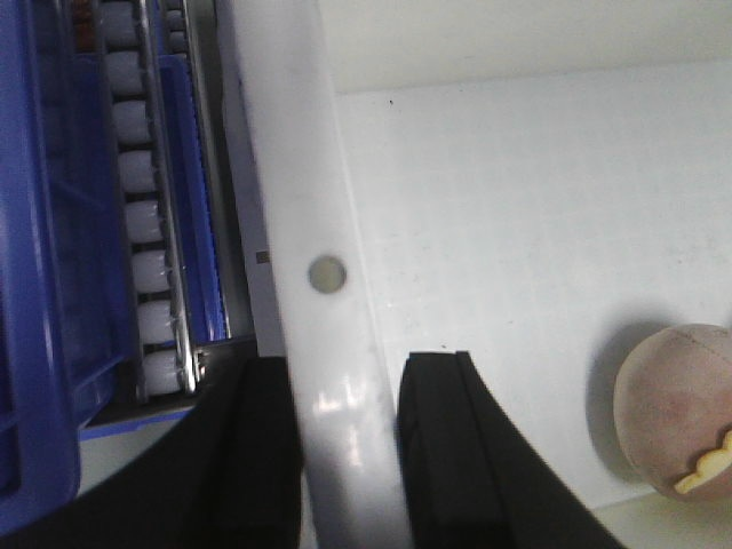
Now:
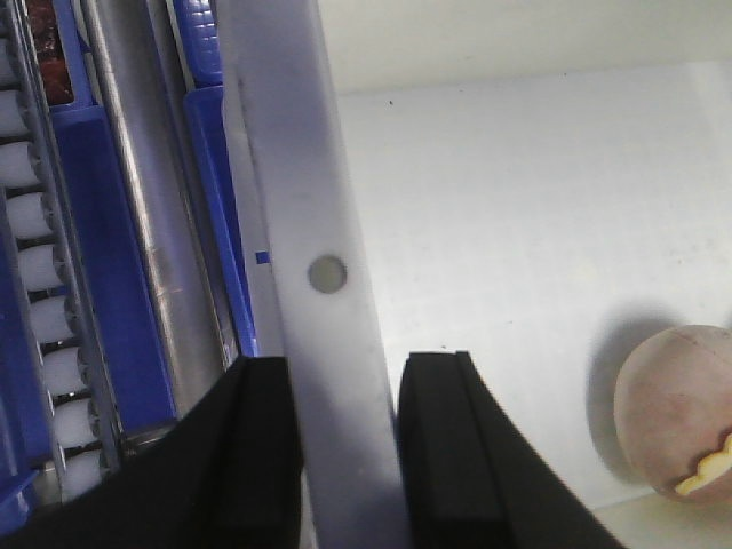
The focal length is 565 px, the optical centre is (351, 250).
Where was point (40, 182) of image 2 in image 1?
[147, 89]
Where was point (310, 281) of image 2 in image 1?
moved
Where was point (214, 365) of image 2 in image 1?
hidden
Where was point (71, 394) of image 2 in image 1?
[160, 289]
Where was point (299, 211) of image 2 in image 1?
moved
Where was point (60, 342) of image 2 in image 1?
[153, 240]
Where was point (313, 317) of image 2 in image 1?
moved
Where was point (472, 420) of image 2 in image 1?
on the gripper
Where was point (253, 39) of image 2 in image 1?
moved
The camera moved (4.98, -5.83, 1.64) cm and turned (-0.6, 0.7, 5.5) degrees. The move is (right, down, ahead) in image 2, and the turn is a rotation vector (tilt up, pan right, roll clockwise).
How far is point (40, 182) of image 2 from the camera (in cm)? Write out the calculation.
Match in image 1: (147, 89)
Lens distortion: small
With the camera's turn undone = (147, 89) rotated by (0.6, -0.7, -5.5) degrees = (124, 103)
Shift in x = 124 - 40 = 84 px
Pixels from centre = 124 - 351 = -227 px
Depth = (focal length · move right - pixels from centre · move ahead) / shift = (565 · 4.98 - (-227) · 1.64) / 84 = (2813.7 - (-372.28)) / 84 = 3185.98 / 84 = 37.9 cm
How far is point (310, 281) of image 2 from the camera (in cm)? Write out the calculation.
Match in image 1: it moved, so can't triangulate
Depth by eye ≈ 8.2 cm
